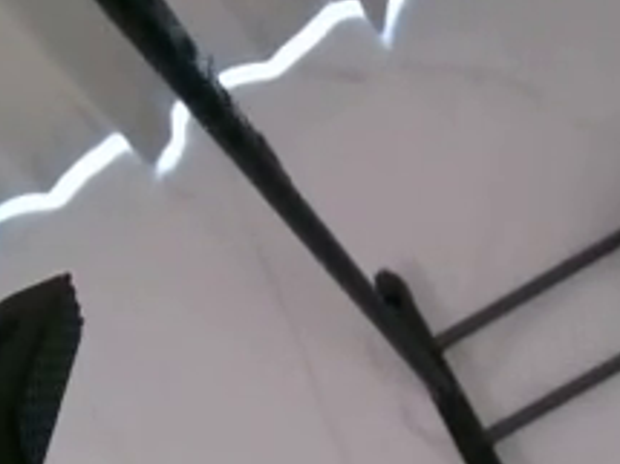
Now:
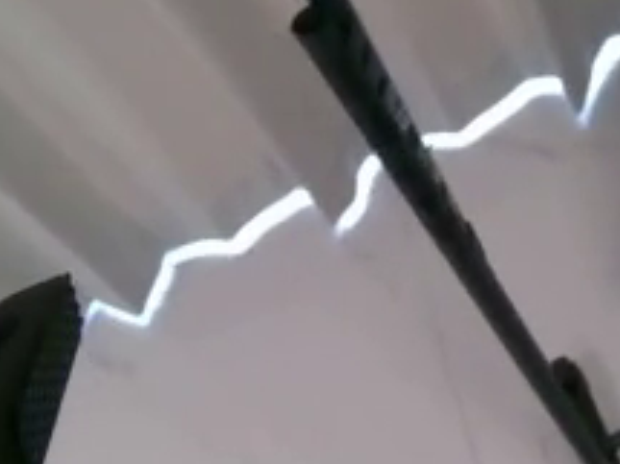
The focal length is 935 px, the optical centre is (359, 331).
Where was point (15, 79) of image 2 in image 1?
out of view
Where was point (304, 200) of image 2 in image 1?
[120, 145]
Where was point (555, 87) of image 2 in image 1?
[356, 10]
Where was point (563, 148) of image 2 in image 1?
[370, 70]
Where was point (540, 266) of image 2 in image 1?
[357, 186]
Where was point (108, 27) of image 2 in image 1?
out of view
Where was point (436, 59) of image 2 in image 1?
out of view
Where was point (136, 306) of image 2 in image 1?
out of view
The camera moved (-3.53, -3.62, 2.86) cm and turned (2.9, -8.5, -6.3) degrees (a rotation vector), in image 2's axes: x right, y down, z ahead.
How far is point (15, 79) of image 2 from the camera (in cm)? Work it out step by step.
Same point in image 1: out of view, so can't triangulate
Estimated depth ~ 124.3 cm
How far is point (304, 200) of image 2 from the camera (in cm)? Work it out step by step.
Same point in image 1: (120, 145)
Lens distortion: small
Corrected for the turn = (120, 145) rotated by (-2.9, 8.5, 6.3) degrees = (283, 181)
Disparity in x = 283 - 304 = -21 px
Pixels from centre = 283 - 359 = -76 px
Depth = (focal length * move right - pixels from centre * move ahead) / disparity = (935 * (-3.53) - (-76) * 2.86) / (-21) = (-3300.55 - (-217.36)) / (-21) = -3083.19 / (-21) = 146.8 cm
